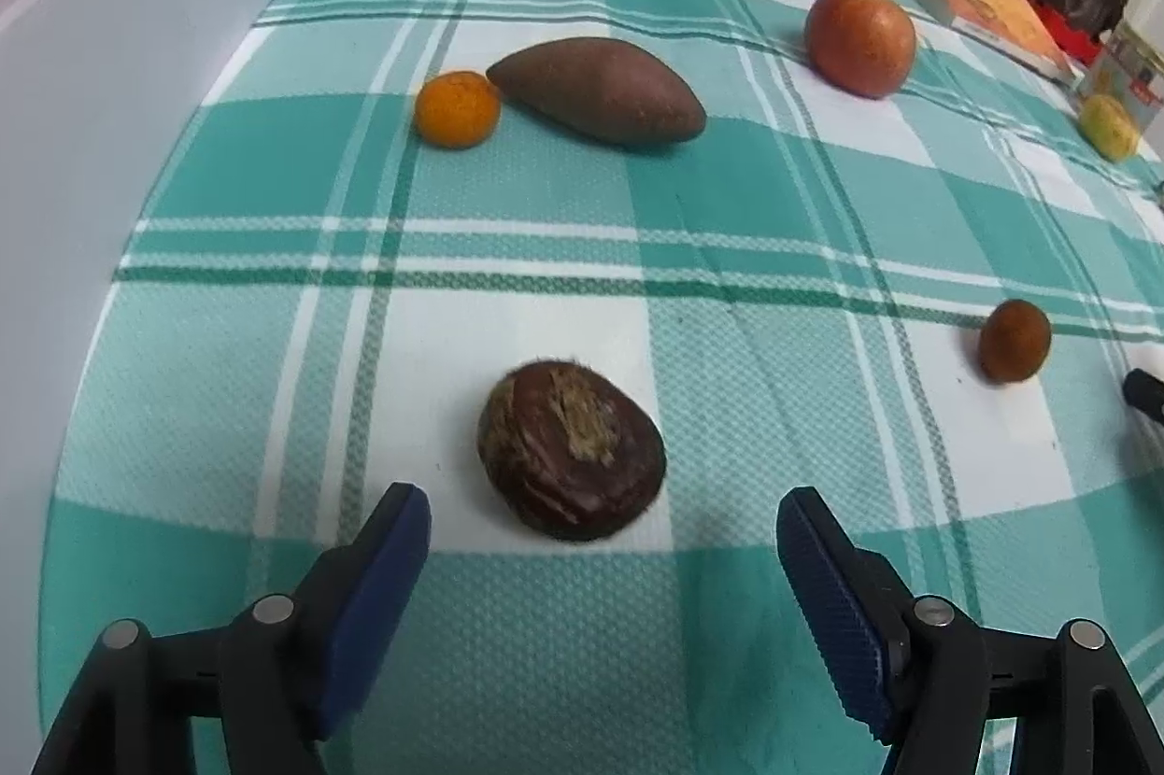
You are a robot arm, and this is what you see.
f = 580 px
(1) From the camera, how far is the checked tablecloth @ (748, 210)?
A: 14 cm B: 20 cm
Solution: B
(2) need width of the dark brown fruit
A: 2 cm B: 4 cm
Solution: B
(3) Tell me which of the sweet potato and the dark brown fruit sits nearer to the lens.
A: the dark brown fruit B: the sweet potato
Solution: A
